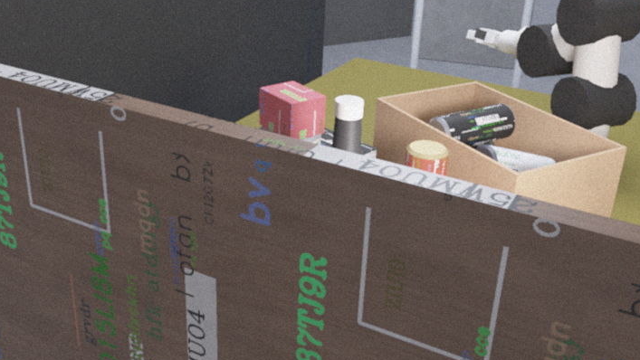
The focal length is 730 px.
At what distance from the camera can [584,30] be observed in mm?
1091

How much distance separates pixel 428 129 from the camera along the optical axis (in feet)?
3.362

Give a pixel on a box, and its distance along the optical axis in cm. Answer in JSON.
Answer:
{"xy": [291, 110], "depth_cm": 93.1}

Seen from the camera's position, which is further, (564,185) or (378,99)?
(378,99)

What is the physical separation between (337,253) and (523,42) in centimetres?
89.6

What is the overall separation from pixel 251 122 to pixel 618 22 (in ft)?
2.071

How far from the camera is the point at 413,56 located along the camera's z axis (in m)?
2.742

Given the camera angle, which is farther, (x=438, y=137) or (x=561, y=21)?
(x=561, y=21)

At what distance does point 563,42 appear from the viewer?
1.166 meters

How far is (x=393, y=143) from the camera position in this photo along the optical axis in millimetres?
1105

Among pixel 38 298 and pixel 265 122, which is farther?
pixel 265 122

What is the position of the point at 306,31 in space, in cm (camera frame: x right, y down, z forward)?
(-3.3, -36.1, 177.3)

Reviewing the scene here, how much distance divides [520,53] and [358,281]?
0.900m

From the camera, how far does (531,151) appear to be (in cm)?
113.2

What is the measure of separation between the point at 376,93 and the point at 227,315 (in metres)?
1.038

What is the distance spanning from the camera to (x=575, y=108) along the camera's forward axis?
44.56 inches

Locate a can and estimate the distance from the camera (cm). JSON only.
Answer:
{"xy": [477, 124], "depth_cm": 106.8}

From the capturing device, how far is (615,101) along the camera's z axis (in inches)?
44.21

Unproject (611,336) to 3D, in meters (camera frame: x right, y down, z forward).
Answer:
(0.152, 0.081, 0.385)
